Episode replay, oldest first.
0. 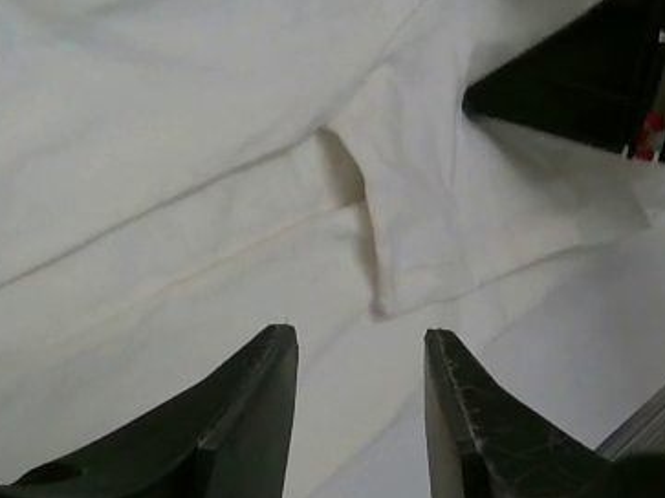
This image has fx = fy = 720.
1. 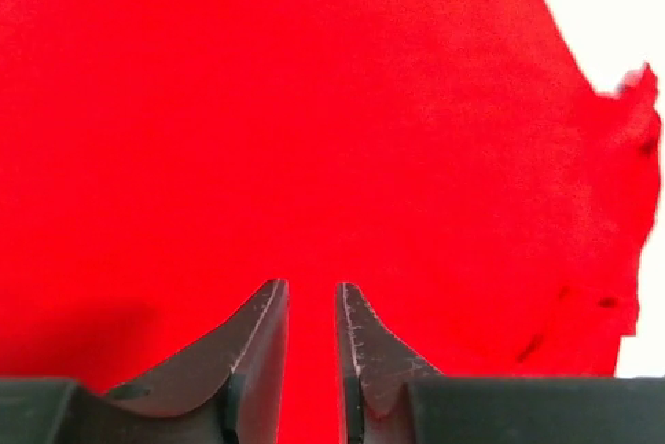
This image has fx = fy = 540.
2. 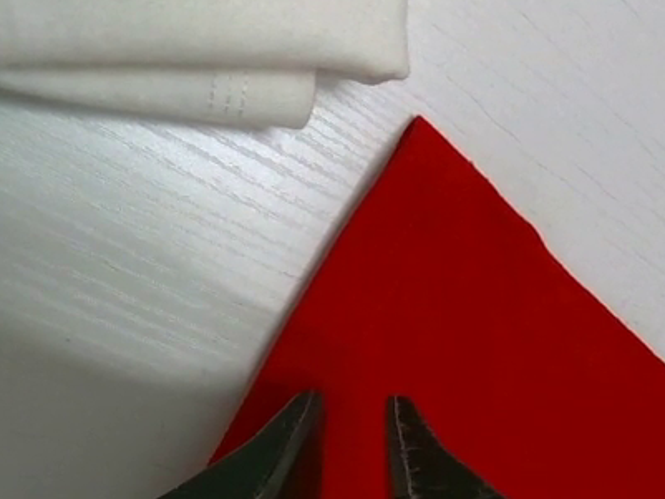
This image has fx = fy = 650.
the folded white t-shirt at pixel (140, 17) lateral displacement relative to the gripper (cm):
4 to the left
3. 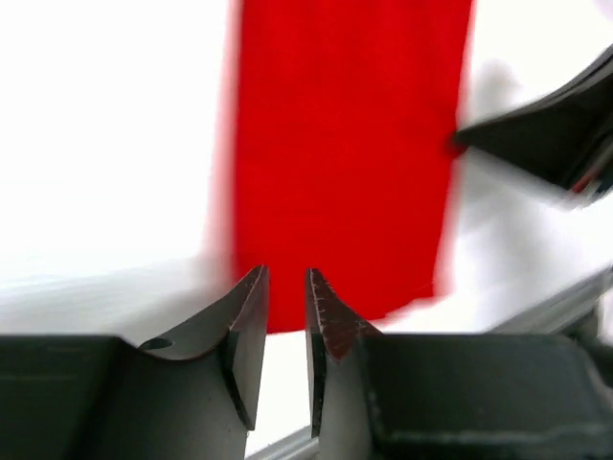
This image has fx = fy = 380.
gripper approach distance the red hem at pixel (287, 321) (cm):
2
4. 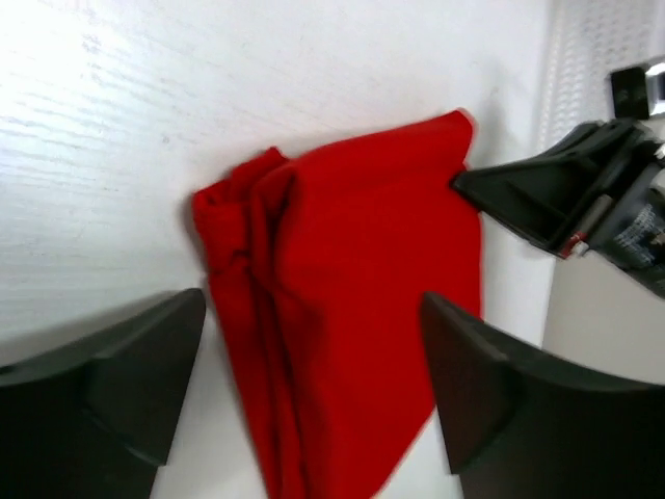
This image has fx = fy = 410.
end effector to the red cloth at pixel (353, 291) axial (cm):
4
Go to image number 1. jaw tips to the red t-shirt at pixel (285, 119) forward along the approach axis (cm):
10
